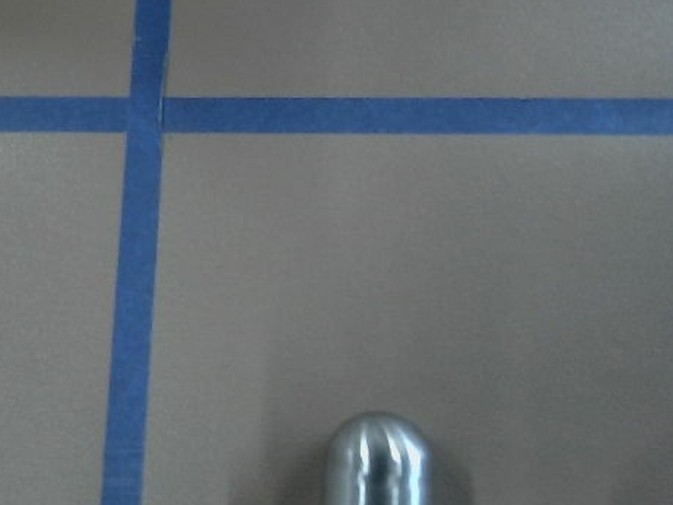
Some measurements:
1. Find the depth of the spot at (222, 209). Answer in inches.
Somewhere near 6.8 in.
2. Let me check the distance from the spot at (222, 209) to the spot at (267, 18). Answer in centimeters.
Somewhere around 5.3 cm.
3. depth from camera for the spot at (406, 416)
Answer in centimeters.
I'd estimate 16.4 cm.
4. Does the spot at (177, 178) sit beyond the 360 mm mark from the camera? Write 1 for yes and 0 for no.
0
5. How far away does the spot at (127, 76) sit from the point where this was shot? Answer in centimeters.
It's 17.8 cm away.
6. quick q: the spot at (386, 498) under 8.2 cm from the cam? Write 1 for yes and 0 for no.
0
